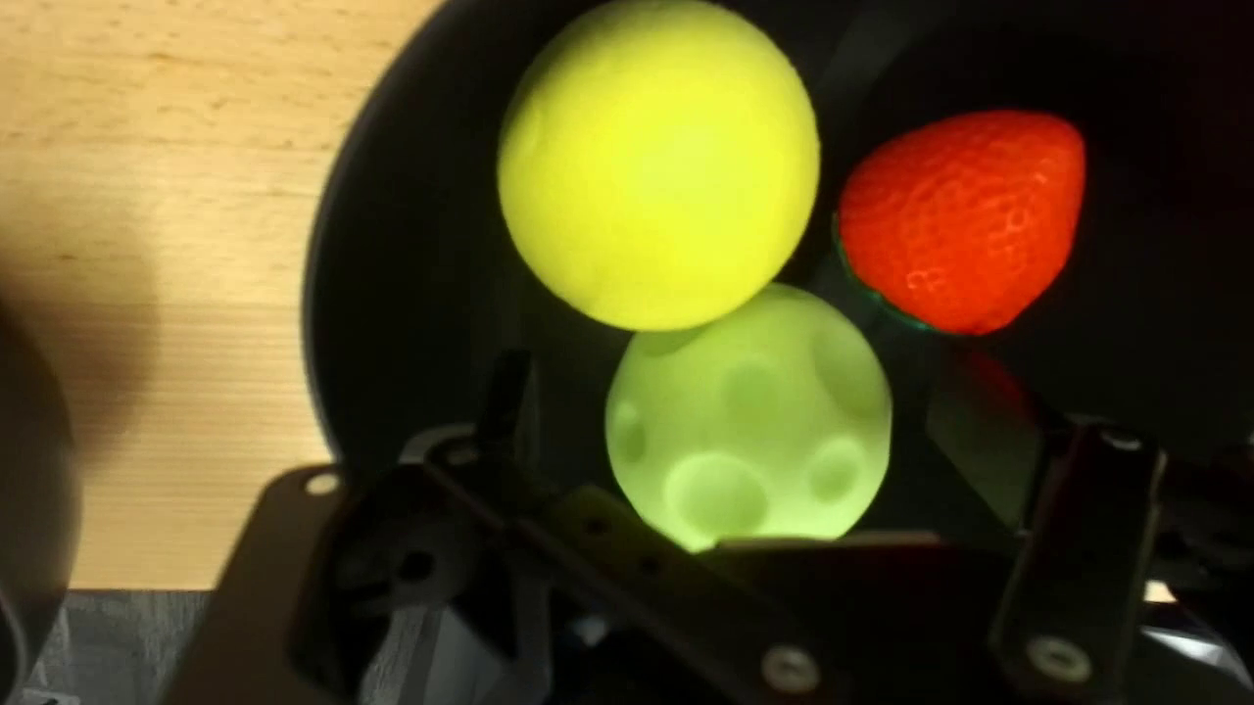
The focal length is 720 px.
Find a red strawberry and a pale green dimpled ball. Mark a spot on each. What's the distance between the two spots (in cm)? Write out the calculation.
Red strawberry: at (964, 221), depth ≈ 13.4 cm
Pale green dimpled ball: at (755, 382), depth ≈ 14.2 cm
Offset in the image plane ≈ 4.8 cm
Depth offset = 14.2 - 13.4 = 0.8 cm
Total distance = √(offset in the image plane² + depth offset²) = √(4.8² + 0.8²) = 4.9 cm
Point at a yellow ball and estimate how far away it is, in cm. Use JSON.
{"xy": [656, 167], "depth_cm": 11.5}
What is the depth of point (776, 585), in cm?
8.8
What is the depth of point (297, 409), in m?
0.22
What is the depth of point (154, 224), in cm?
18.5
